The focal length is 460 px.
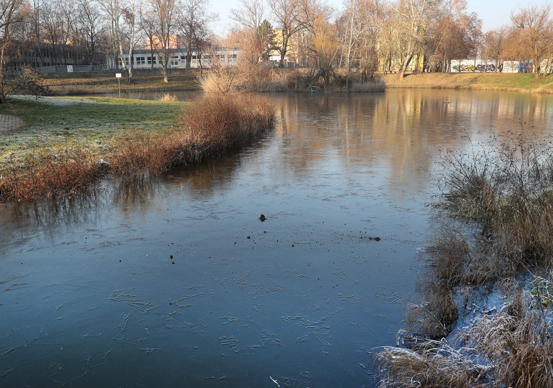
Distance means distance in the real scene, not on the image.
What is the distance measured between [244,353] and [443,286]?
3.02m

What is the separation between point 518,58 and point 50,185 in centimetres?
6163

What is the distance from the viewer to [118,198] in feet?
35.5

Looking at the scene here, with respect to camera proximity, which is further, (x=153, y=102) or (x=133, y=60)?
(x=133, y=60)

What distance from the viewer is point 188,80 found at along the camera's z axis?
56.2 m

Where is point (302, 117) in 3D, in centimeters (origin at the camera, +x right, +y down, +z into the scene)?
(147, -439, 2680)

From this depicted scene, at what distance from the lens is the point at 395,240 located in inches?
328

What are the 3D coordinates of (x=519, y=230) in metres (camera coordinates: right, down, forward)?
(3.81, 0.58, 7.31)

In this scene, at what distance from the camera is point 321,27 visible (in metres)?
52.3

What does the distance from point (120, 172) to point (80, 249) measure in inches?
201

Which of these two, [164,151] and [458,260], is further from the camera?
[164,151]

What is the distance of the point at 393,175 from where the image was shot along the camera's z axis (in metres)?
12.9

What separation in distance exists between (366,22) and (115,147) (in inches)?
1993

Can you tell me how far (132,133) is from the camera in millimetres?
15732

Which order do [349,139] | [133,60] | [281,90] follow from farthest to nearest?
[133,60] → [281,90] → [349,139]

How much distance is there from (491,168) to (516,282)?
21.6ft

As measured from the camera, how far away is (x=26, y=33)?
61.4m

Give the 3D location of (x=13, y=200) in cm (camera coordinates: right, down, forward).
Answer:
(-584, 15, 1025)

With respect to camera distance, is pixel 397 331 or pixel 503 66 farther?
pixel 503 66

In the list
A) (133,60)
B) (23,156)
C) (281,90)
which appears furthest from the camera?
(133,60)

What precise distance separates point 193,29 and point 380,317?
61014 millimetres

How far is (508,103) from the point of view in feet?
113

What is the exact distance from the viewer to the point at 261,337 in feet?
17.9
